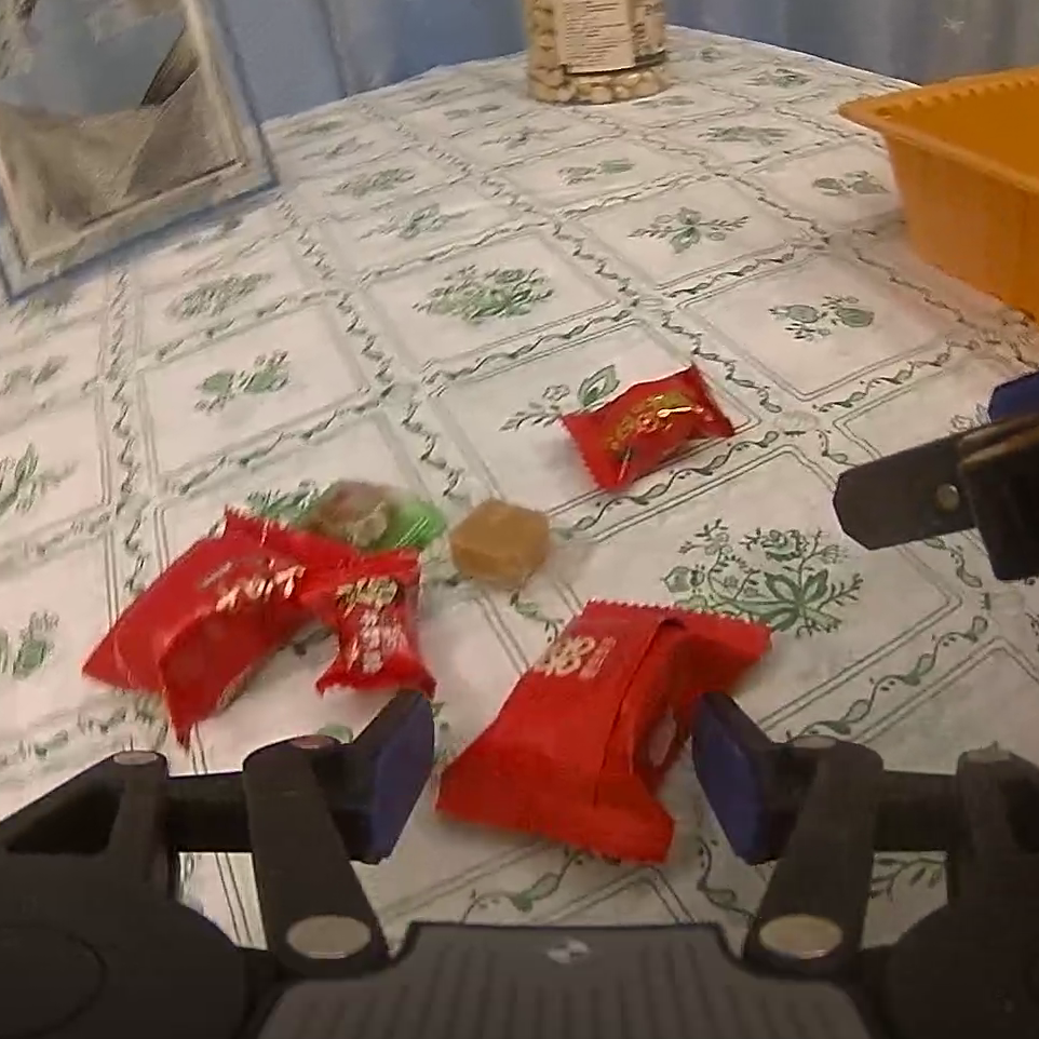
> Hauling the brown toffee over to the larger red packet @ [210, 608], which side of the brown toffee is the leading side, left or right?
left
> Were the wrist camera rolled upside down about its lens axis, would the larger red packet @ [210, 608] show up to the left or right of the small red candy @ [372, 635]?
right
> If someone denied that the green-wrapped sweet is nearer the camera than the red snack packet @ [604, 722], would they be wrong or right?
right
> To push the green-wrapped sweet closer to the red snack packet @ [604, 722], which way in the camera image should the gripper shove it, left or right?
right
> Would `dist(the green-wrapped sweet) > dist(the red snack packet @ [604, 722])` evaluate to true, with dist measured from the camera?
yes
> If I'm looking into the lens and want the green-wrapped sweet moved next to the red snack packet @ [604, 722], do I move it to my left or right?
left
